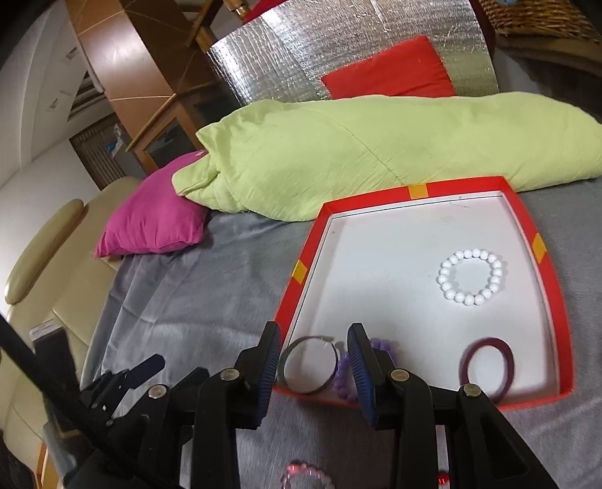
How far does the camera sit from the surface at (x=210, y=266)? Use a full sentence.
The estimated depth of the surface at (x=210, y=266) from the camera is 48.7 cm.
Looking at this photo, is the surface at (x=128, y=366) farther from the camera than the surface at (x=443, y=175)?
yes
How much distance separates the camera from the surface at (x=330, y=380)? Use a full sentence.
The distance from the camera to the surface at (x=330, y=380) is 18.9 cm.
Would you say the surface at (x=503, y=390) or the surface at (x=385, y=167) is farther from the camera? Use a full sentence.
Comparing the surface at (x=385, y=167) and the surface at (x=503, y=390), the more distant object is the surface at (x=385, y=167).
So how far away from us is the surface at (x=428, y=358) in this picture? Use a full sentence.
The z-distance from the camera to the surface at (x=428, y=358) is 16.0 cm.
Any idea how far the surface at (x=443, y=175) is from the surface at (x=128, y=366)? Use a full sentence.
The real-world distance between the surface at (x=443, y=175) and the surface at (x=128, y=366) is approximately 64.5 cm.
